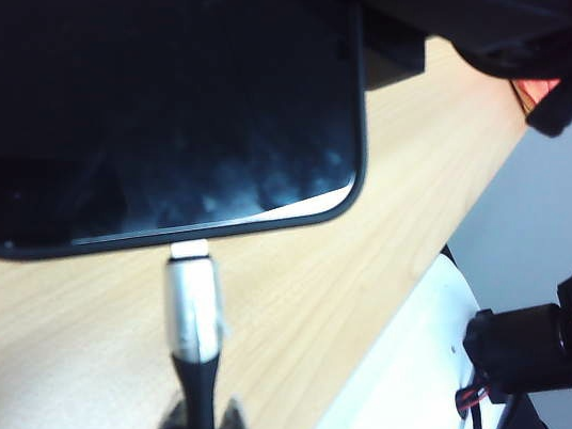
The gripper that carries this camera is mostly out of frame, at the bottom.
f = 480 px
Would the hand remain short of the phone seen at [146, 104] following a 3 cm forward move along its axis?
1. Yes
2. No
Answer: 2
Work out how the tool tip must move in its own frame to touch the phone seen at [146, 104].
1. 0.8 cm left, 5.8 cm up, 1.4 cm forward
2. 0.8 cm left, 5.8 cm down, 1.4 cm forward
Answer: 1
